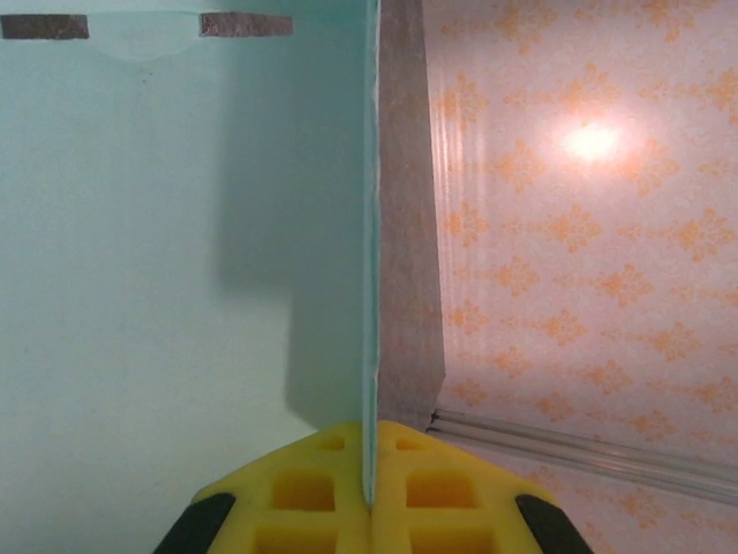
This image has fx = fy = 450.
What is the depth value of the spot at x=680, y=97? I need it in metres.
0.409

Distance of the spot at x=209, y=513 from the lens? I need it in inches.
2.3

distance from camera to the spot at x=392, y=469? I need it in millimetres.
71

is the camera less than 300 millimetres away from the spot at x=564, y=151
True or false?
False

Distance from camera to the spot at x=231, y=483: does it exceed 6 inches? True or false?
False

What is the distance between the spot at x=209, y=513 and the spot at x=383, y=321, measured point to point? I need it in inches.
14.3

